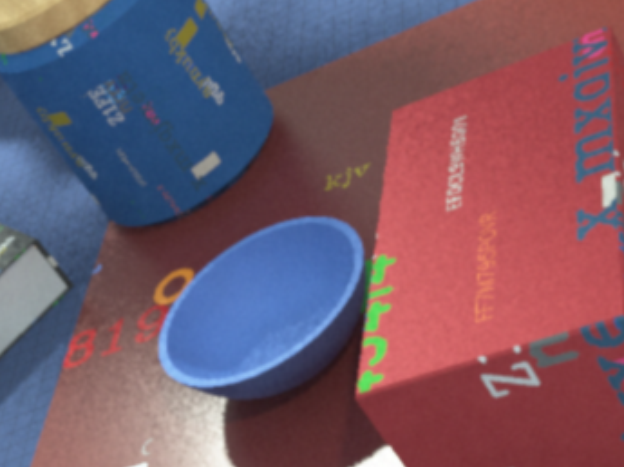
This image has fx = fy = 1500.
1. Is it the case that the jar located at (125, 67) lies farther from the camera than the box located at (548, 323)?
Yes.
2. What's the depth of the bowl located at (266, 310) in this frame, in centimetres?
Approximately 53.4 centimeters.
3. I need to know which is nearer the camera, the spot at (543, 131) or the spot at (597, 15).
The spot at (543, 131).
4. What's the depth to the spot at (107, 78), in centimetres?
Approximately 58.3 centimeters.
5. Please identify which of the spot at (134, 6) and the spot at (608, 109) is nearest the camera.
The spot at (608, 109).
